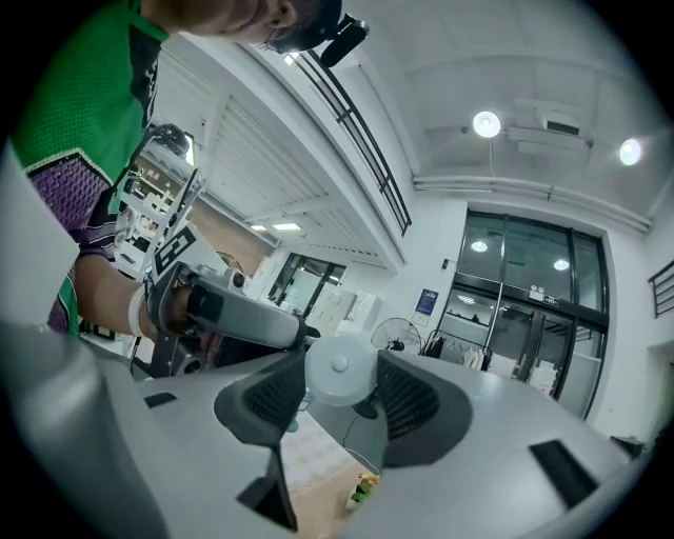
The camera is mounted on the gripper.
The distance from the camera to pixel <464, 286> is 2.83 metres.
The vector from pixel <464, 286> to pixel <450, 310> has a length of 0.59 metres.
The distance from the camera to pixel <455, 298> is 2.85 metres.
When pixel <449, 283> and pixel <429, 237> are compared by camera distance, the farther is pixel <429, 237>.
The camera sees pixel <450, 310> at a depth of 2.83 metres.
From the viewpoint of this photo, pixel <393, 302> is 3.27 metres away.
